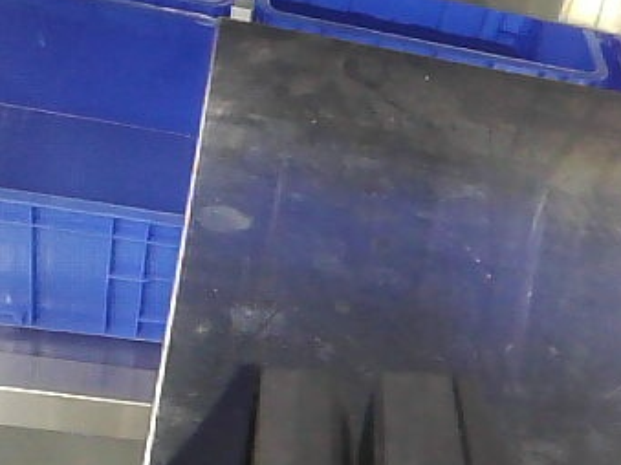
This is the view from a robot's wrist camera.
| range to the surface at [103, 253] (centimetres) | 72.1 |
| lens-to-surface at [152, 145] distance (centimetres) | 99.1 |
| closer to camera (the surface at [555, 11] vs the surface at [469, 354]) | surface at [469, 354] |
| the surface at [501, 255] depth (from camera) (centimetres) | 42.9 |
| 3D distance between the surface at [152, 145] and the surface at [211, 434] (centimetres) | 91.1 |
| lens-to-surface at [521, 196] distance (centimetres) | 46.4 |
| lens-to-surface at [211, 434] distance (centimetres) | 10.2 |
